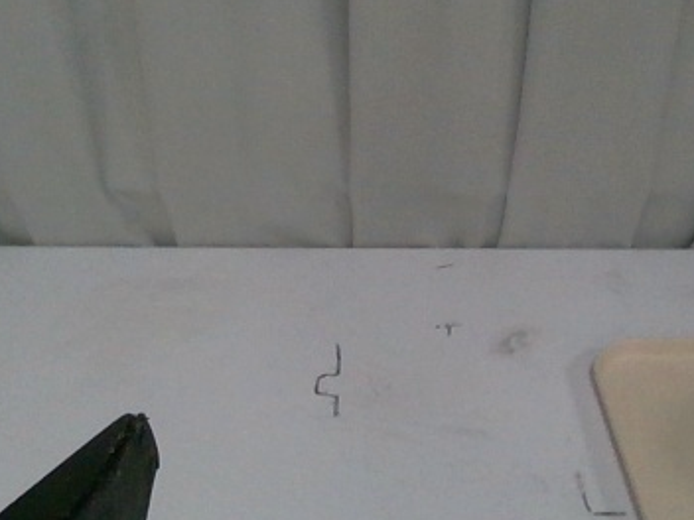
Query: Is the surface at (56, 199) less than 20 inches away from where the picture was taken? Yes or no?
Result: no
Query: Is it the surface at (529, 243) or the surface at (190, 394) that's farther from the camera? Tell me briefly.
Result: The surface at (529, 243) is further.
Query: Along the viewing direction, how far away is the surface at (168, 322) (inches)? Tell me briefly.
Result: Its depth is about 22.0 inches.
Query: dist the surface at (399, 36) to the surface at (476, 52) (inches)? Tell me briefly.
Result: About 2.0 inches.
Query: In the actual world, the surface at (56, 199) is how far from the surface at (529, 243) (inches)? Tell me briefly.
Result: Somewhere around 14.4 inches.
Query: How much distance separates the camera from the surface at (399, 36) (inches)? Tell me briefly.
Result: 20.0 inches from the camera.
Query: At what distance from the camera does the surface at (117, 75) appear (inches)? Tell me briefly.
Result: 21.3 inches, roughly.
